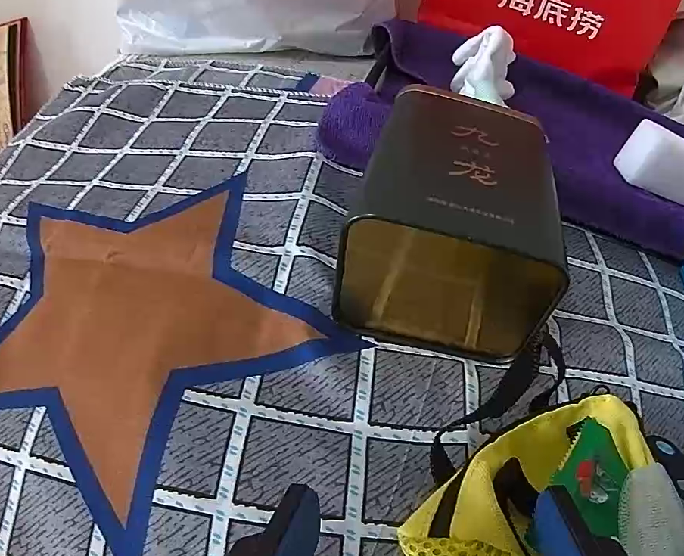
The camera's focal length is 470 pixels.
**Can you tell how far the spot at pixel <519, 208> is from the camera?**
I'd estimate 16.0 cm.

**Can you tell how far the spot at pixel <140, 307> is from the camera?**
I'd estimate 18.7 cm.

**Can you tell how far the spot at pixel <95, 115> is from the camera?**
I'd estimate 29.1 cm.

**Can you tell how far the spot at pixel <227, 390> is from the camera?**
I'd estimate 16.6 cm.

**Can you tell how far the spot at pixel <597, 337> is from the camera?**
I'd estimate 20.1 cm.

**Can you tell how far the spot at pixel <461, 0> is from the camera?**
I'd estimate 36.7 cm.

